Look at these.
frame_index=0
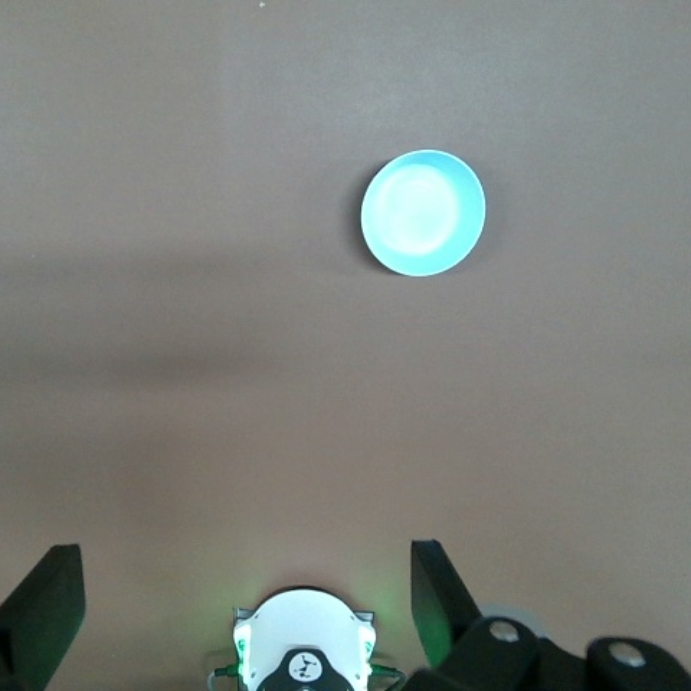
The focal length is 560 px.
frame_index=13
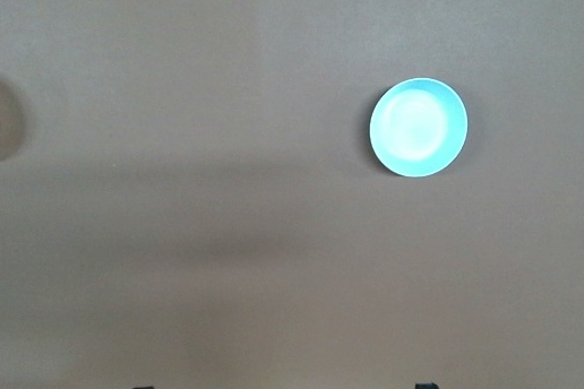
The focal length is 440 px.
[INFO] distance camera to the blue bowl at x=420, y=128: 58 cm
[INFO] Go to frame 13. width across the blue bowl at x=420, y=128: 12 cm
